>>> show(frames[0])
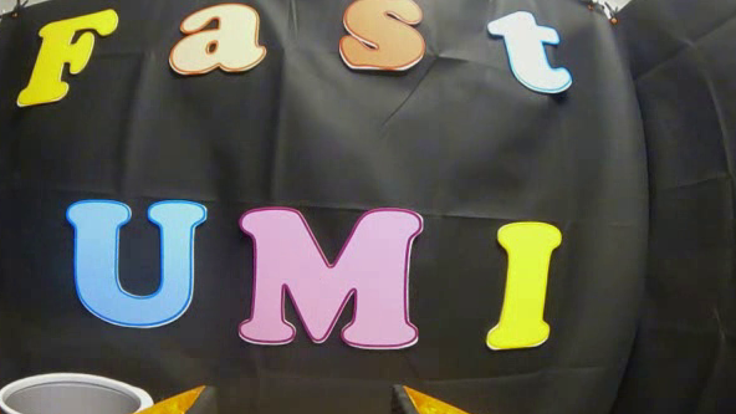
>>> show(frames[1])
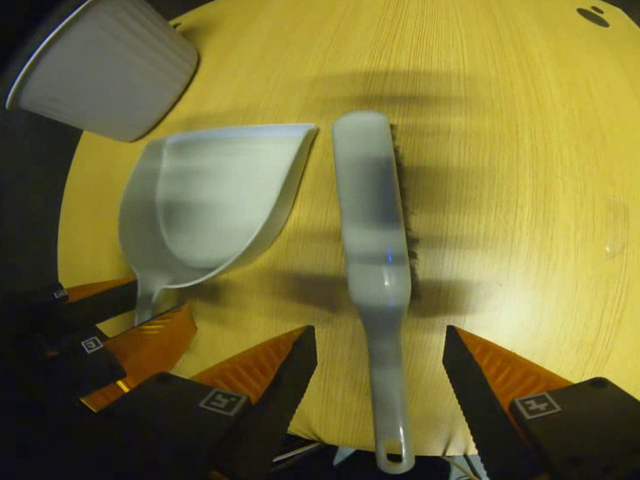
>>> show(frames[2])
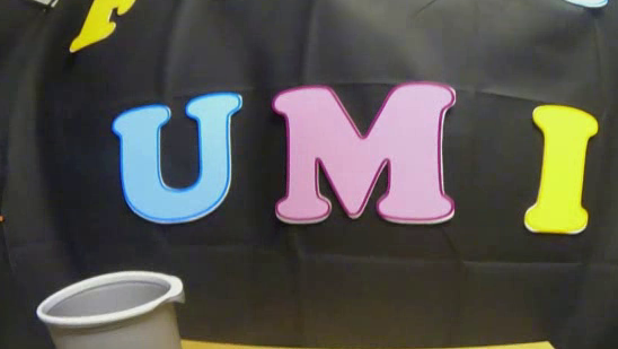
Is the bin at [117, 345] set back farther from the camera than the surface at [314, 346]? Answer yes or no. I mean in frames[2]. No
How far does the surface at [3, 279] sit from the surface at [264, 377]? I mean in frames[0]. Around 27 inches.
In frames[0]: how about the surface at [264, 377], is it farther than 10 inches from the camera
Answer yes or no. Yes
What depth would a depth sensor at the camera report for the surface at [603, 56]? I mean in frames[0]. It's about 37 inches away.
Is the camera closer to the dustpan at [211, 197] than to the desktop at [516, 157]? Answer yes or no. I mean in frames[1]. No
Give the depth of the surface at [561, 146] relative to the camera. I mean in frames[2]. It's 24 inches away.
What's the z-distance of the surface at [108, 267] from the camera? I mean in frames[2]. I'd say 31 inches.
